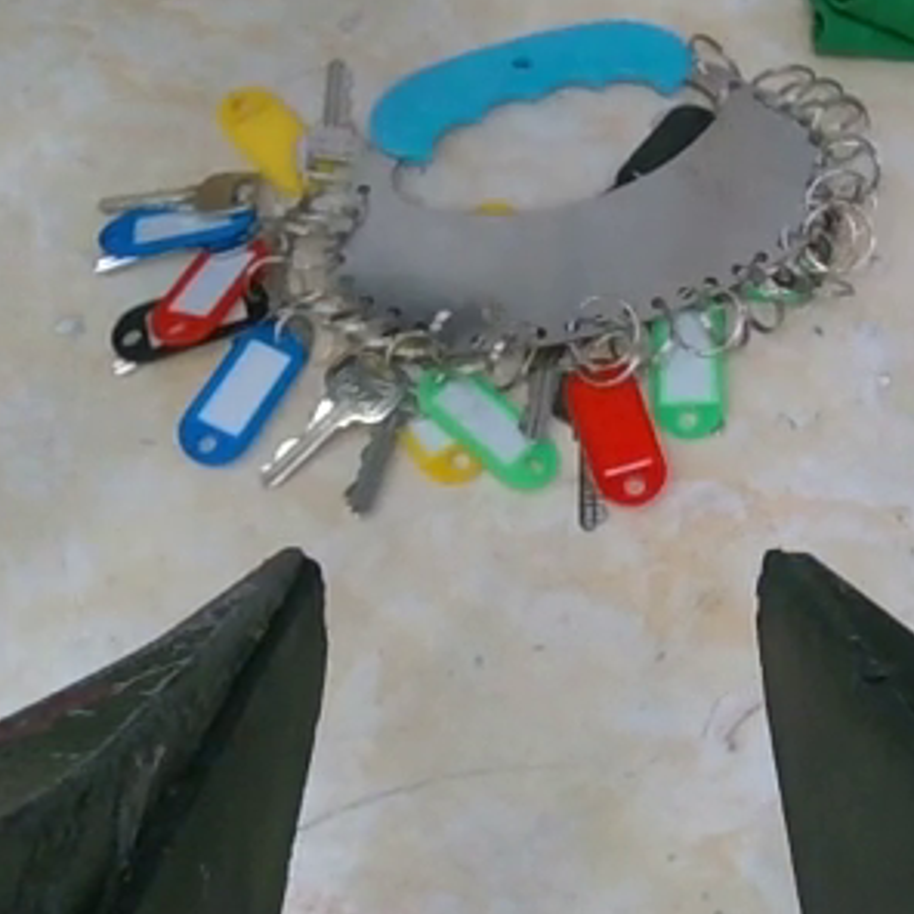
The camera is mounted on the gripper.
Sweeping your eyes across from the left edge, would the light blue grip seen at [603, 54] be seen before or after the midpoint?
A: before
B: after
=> B
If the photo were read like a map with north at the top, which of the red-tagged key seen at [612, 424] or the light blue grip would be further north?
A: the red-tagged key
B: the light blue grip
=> B
